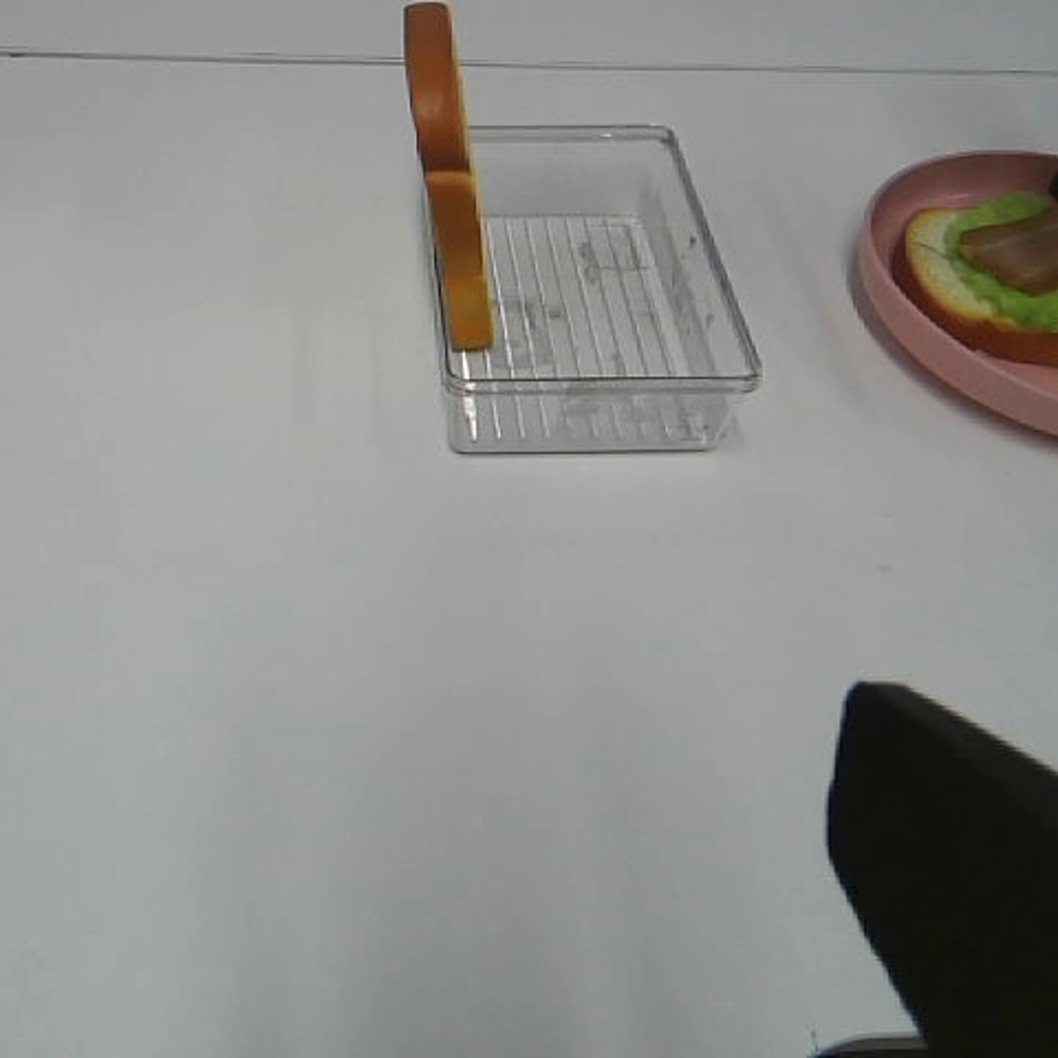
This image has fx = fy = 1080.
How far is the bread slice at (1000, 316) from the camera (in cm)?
52.6
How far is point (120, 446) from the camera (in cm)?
47.8
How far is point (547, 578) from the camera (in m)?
0.440
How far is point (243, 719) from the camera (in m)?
0.394
